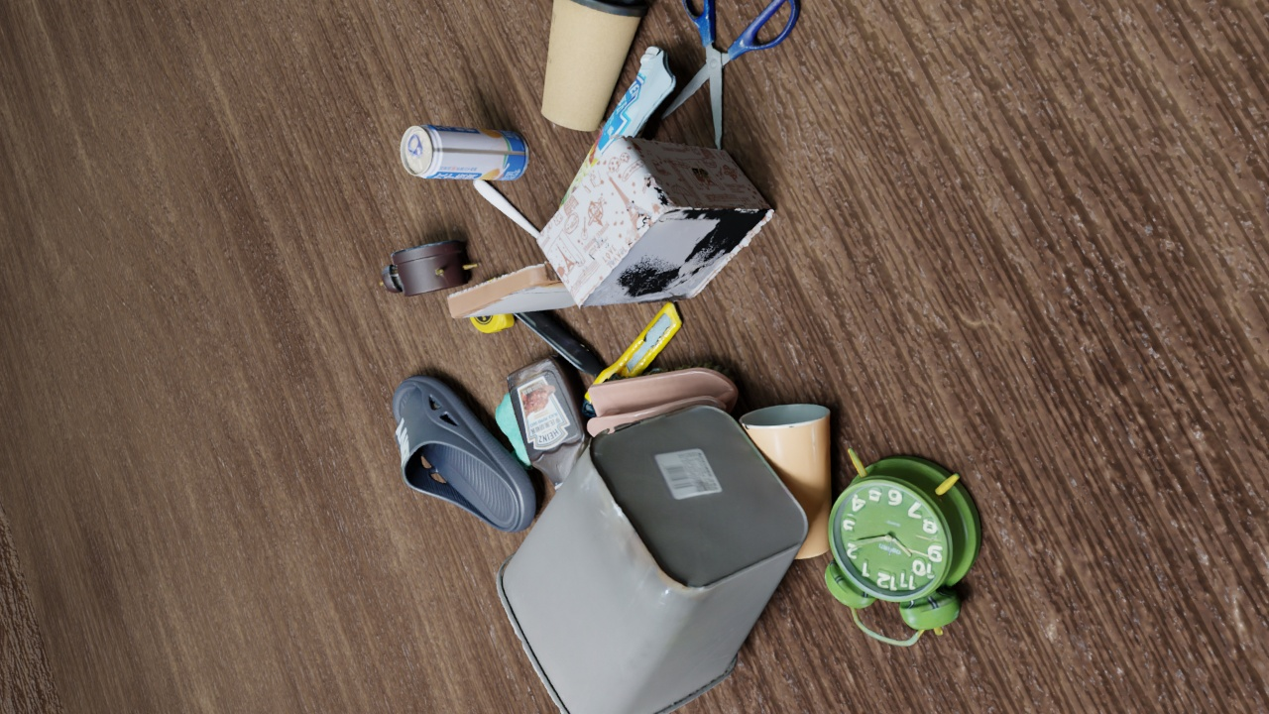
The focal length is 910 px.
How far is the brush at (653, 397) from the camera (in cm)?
85.9
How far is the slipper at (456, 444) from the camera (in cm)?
106.6
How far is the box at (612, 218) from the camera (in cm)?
82.7
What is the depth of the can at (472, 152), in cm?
95.5
